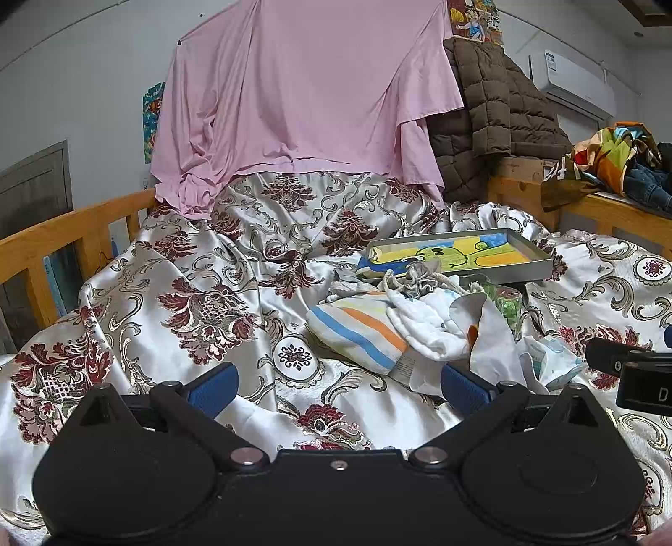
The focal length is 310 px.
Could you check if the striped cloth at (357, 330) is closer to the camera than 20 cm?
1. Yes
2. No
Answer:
2
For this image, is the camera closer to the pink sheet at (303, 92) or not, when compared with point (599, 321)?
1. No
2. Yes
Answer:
1
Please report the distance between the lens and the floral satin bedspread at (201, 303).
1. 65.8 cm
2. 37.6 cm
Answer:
2
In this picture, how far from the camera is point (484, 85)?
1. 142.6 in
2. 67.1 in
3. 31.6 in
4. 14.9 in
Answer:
3
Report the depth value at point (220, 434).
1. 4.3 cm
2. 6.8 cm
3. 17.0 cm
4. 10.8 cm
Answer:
2
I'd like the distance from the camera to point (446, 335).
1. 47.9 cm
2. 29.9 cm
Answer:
2
